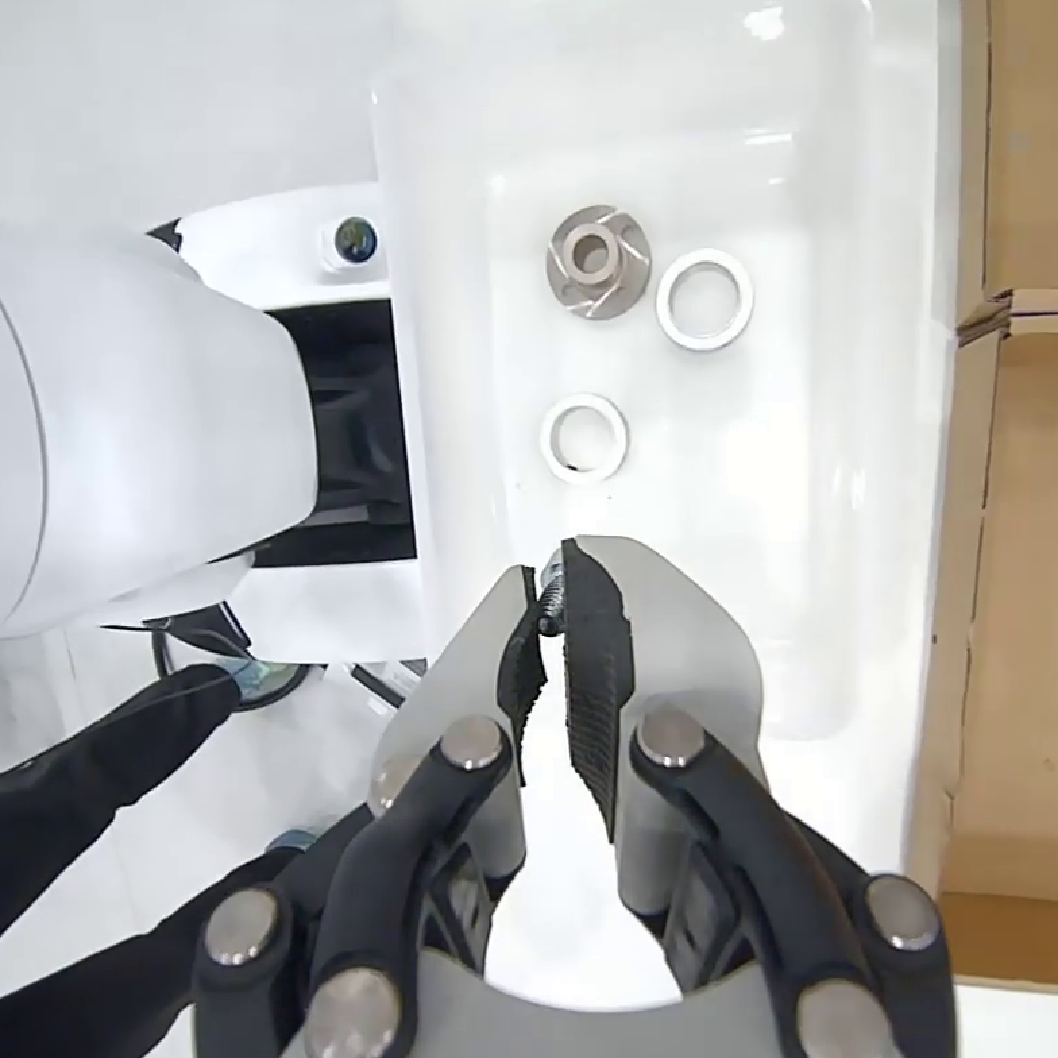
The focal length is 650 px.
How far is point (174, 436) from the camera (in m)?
0.337
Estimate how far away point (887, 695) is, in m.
0.358
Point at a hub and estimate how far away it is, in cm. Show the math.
Position in the image: (598, 263)
Edges: (545, 263), (652, 263)
Apparent size = 652 − 545 = 107 px
Physical size ≈ 5.5 cm
Distance = focal length × physical size / apparent size = 650 × 5.5 / 107 = 33.4 cm
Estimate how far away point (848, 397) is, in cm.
33.0
